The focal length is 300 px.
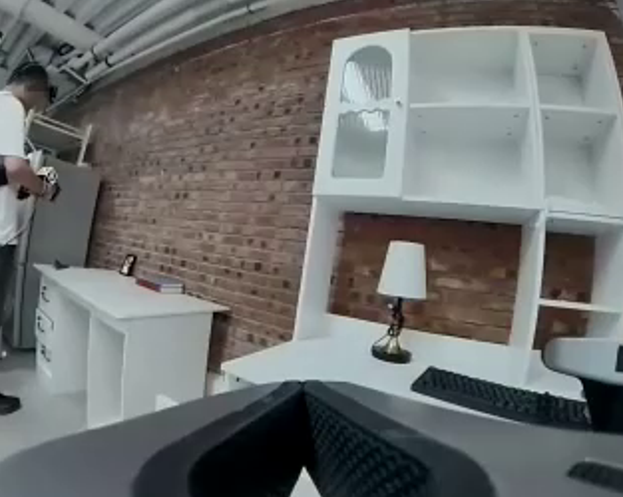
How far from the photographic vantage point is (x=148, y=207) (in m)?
1.870

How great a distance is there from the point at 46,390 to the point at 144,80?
243.5 cm

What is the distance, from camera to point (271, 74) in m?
1.552

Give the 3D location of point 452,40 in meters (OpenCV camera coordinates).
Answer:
(0.518, -0.745, 0.898)

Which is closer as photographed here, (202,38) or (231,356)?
(231,356)

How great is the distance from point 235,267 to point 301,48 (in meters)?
1.266

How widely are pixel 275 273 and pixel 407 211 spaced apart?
26.42 inches

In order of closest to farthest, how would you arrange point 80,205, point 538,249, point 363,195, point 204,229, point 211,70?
point 538,249 < point 363,195 < point 204,229 < point 211,70 < point 80,205

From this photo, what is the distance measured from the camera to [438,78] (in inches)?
43.06

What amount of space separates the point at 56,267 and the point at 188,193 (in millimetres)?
974

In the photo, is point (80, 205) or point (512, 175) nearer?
point (512, 175)

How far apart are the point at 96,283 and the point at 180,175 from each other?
2.679 ft

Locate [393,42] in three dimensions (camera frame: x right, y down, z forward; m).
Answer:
(0.300, -0.739, 0.934)

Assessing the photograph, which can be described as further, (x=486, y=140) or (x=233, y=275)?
(x=233, y=275)

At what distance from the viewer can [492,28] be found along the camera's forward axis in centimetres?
80.0

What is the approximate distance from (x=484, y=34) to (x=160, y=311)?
1.609 meters

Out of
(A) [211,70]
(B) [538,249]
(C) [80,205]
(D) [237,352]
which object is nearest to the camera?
(B) [538,249]

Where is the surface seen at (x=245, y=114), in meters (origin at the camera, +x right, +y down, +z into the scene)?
(-0.371, -0.766, 1.591)

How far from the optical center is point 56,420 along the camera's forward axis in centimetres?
113.7

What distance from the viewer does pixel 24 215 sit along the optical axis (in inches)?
64.23

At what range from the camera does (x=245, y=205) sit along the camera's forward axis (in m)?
1.523

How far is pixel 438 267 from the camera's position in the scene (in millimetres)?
1115

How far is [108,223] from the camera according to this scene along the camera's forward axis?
208.1 centimetres
